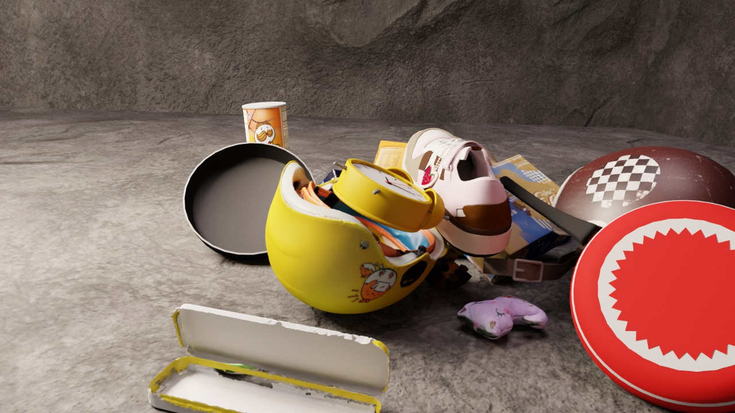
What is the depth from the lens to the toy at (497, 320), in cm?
62.9
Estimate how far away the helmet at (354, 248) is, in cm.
66.7
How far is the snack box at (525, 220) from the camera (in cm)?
83.6
